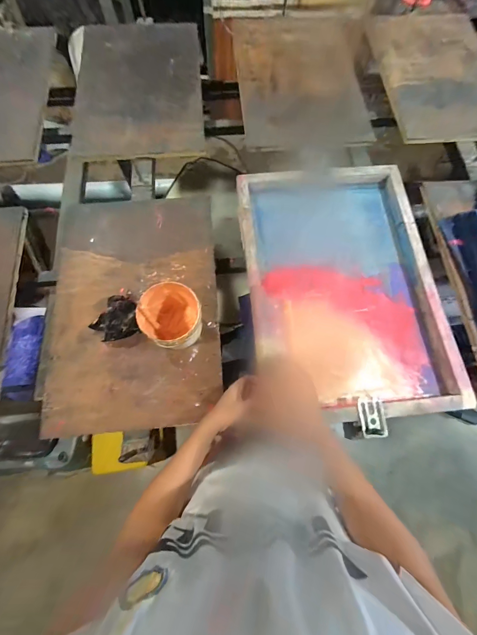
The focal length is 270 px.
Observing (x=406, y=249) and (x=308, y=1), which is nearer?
(x=406, y=249)

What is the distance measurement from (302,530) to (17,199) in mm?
2452

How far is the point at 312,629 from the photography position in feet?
0.650

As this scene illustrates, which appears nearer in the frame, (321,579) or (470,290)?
(321,579)

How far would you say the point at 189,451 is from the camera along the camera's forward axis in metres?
0.506

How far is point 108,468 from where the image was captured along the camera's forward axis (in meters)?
1.146

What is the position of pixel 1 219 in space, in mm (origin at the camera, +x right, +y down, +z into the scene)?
(-629, -260, 726)

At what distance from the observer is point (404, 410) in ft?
1.918

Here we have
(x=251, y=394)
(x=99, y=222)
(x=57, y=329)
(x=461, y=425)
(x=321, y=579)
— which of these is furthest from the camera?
(x=461, y=425)

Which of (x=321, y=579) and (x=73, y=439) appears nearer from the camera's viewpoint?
(x=321, y=579)

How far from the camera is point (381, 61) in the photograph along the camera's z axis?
95.9 cm

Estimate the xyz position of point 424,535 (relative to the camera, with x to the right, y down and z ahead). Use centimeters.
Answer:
(92.8, 108.9, 136.8)

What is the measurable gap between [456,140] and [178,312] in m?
1.044

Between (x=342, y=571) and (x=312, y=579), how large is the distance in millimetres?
34

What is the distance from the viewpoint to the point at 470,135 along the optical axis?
0.875 metres

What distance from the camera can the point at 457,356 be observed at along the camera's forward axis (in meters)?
0.620

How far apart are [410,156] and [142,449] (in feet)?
8.381

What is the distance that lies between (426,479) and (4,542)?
2268 mm

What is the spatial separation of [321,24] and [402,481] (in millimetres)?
2263

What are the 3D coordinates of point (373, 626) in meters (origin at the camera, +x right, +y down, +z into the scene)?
(0.099, 0.226, 0.200)

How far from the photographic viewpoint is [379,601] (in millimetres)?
225

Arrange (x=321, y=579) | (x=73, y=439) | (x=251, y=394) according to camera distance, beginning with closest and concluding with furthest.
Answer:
(x=321, y=579)
(x=251, y=394)
(x=73, y=439)

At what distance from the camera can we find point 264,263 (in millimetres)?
739
